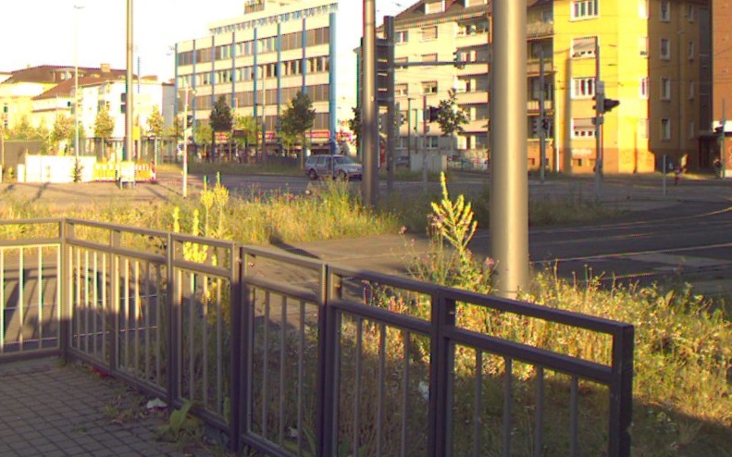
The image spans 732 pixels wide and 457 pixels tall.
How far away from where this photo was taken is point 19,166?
153 feet

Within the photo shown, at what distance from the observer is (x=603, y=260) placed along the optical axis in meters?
13.0

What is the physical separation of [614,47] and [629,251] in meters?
69.3

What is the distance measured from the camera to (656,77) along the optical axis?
3298 inches

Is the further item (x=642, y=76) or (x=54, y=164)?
(x=642, y=76)

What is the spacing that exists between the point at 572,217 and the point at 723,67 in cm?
5897

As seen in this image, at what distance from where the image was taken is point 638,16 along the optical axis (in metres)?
81.5

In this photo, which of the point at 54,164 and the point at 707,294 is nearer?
the point at 707,294

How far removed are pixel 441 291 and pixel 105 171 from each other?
44.5 meters

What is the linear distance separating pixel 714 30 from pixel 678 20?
11.6m

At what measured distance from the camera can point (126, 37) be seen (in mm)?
40248

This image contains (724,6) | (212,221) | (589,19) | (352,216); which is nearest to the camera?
(212,221)

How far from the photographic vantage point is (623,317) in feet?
24.4

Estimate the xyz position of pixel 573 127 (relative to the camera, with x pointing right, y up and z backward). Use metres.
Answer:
(17.24, 8.62, -83.13)

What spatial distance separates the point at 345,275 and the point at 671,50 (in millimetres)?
80298

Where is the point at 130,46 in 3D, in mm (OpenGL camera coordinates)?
(-10829, 8050, -40572)

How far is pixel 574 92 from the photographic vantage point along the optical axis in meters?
82.5

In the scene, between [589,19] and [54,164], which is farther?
[589,19]

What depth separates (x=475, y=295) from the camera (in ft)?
23.4

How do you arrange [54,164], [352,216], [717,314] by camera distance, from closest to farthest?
[717,314]
[352,216]
[54,164]

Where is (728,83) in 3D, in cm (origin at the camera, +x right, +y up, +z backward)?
(2626, 1066, -7384)

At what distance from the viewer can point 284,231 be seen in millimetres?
15655

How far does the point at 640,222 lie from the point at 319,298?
1201cm
